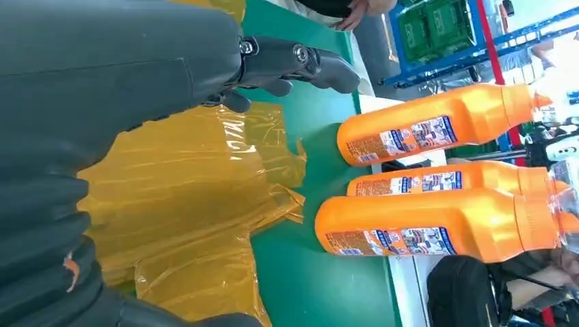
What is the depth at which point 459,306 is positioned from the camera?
65.8 cm

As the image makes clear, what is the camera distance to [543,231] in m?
0.290

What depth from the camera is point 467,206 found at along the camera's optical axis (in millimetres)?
322

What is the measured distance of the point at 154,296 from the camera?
0.830 ft

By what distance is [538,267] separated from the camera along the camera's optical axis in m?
0.902

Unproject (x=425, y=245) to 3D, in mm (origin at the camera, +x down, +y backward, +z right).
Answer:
(99, -358, 163)

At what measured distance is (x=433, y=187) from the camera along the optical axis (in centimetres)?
40.9

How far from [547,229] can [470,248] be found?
7.4 centimetres

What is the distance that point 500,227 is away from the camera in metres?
0.305

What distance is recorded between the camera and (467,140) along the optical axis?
1.316ft

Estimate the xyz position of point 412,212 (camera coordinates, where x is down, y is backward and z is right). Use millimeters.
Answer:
(59, -358, 147)

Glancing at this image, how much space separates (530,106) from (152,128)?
16.84 inches

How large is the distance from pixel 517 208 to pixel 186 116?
0.363 metres

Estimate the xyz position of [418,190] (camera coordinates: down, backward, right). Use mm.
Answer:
(37, -425, 183)

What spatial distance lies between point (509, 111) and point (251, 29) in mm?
351

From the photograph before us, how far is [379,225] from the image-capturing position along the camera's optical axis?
0.381 meters

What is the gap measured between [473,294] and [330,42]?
638 millimetres
